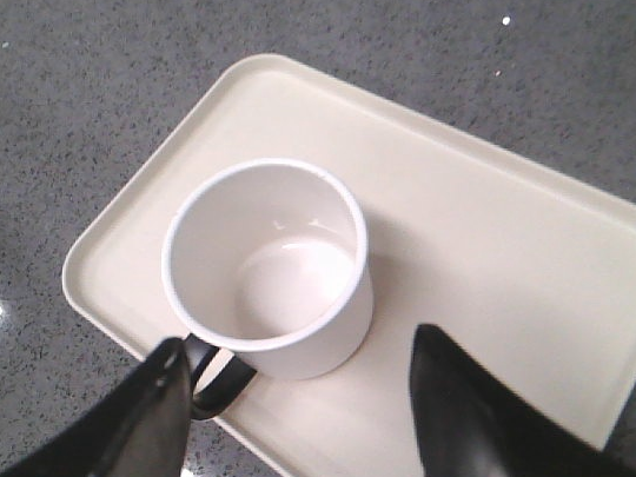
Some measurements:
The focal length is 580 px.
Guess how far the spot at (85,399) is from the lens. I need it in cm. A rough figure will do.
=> 34 centimeters
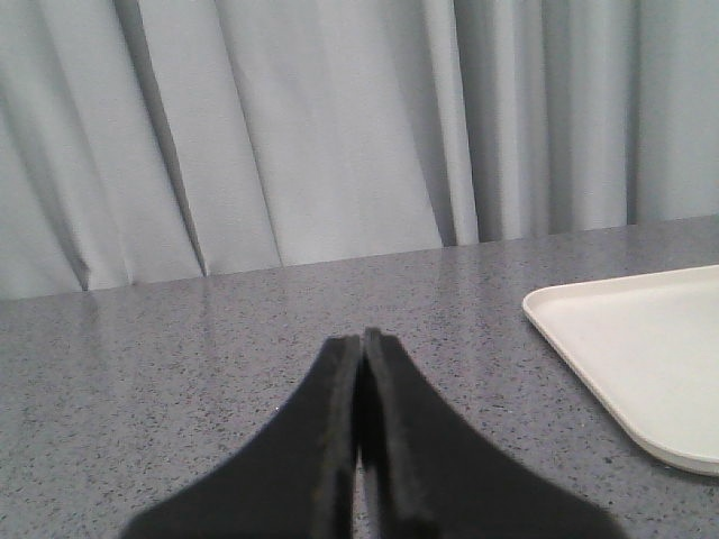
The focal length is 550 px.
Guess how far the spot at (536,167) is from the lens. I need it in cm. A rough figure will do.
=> 65 centimeters
